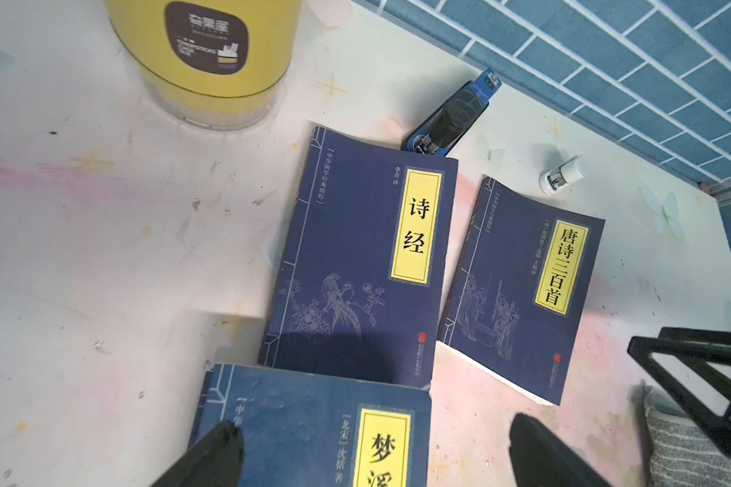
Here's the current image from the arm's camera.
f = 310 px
1. Suppose the grey striped cloth at (692, 472) moved straight down the image without any sideways drift. Would it end up in the right half of the frame?
yes
2. Sliding the book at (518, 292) straight sideways out of the frame, which way is the shorter trip, right or left?
right
